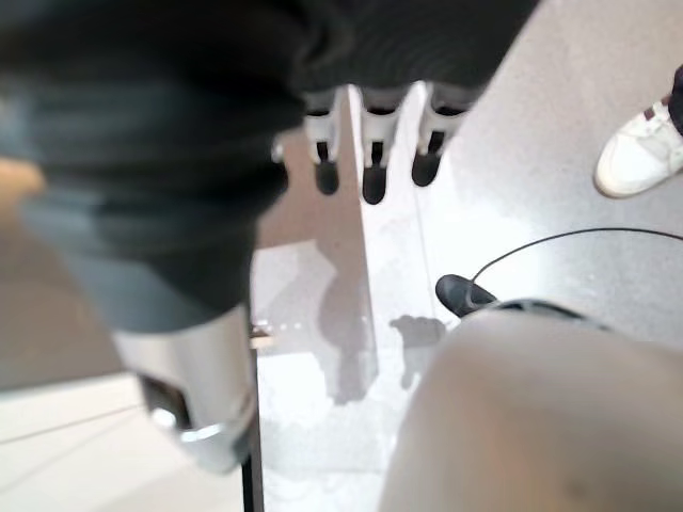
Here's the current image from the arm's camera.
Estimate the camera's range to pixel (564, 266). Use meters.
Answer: 0.544
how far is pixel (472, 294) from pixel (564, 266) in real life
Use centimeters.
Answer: 15.0
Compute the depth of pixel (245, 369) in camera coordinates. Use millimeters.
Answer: 96
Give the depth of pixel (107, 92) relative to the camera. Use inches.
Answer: 1.8
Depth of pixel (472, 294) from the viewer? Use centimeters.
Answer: 55.7
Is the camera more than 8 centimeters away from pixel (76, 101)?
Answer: No.
